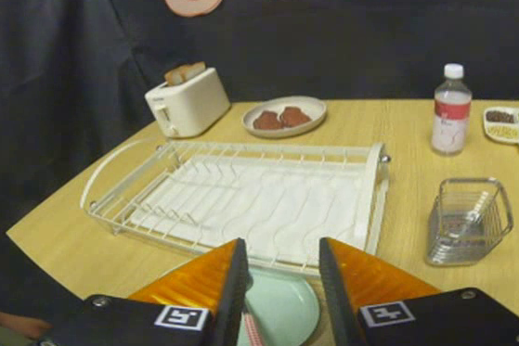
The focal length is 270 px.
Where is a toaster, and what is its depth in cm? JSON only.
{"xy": [186, 101], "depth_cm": 63.7}
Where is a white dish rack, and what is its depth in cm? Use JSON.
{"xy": [243, 197], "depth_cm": 44.9}
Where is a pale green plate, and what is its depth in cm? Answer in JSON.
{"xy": [284, 314], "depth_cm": 24.4}
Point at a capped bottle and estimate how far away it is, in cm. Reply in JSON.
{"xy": [452, 110], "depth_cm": 36.5}
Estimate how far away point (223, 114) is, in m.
0.775
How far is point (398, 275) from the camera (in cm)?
9.6
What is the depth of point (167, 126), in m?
0.686
